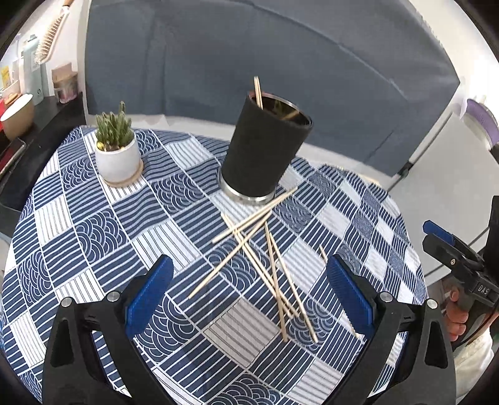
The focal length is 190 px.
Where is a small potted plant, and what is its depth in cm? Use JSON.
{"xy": [118, 160], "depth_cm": 22.6}
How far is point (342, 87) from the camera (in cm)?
38.6
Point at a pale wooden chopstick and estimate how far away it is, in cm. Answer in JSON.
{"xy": [284, 267], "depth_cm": 27.9}
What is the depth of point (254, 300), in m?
0.235
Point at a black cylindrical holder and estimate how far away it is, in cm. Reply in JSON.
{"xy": [267, 138], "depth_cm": 24.2}
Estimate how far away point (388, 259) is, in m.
0.373
